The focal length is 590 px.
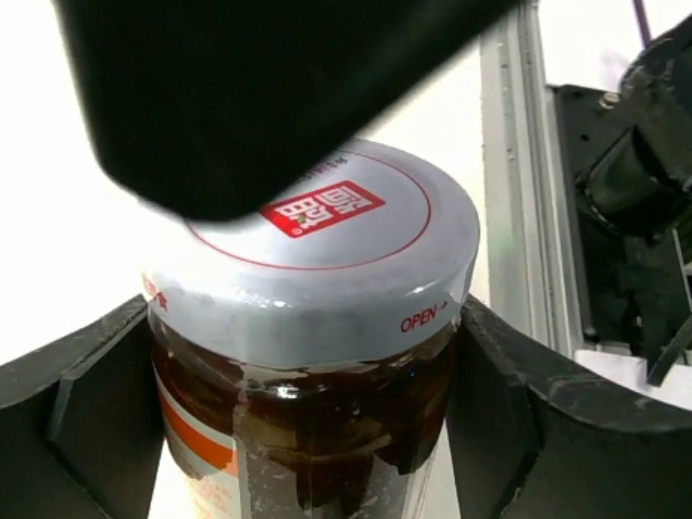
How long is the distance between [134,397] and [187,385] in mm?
16

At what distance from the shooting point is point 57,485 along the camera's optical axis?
8.0 cm

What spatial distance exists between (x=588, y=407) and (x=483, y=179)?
1.109ft

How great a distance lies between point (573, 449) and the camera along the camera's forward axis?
6.4cm

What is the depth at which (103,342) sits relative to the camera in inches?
3.96

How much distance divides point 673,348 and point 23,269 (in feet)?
1.153

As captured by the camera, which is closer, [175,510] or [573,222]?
[175,510]

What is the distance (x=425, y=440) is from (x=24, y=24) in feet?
1.321

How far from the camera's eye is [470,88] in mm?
430

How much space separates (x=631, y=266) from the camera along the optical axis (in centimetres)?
38.1

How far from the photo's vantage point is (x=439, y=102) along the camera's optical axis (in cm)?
41.9

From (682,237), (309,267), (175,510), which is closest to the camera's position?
(309,267)

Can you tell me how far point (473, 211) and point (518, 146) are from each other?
33.3 cm

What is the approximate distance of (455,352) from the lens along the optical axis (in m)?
0.117

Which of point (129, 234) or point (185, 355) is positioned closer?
point (185, 355)

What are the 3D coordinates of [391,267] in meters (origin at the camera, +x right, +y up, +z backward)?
(0.007, -0.001, -0.092)

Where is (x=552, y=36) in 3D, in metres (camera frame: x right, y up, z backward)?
(0.169, 0.182, -0.471)

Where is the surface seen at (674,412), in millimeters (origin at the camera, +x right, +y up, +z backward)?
(40, -18, -72)

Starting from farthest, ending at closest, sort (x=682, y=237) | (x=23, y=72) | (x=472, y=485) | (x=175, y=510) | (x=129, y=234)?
(x=682, y=237), (x=23, y=72), (x=129, y=234), (x=175, y=510), (x=472, y=485)

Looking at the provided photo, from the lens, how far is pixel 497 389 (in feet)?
0.301

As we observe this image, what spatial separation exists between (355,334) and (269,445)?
0.088 feet

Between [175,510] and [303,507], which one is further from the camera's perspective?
[175,510]

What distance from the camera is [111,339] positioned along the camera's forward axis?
102 mm
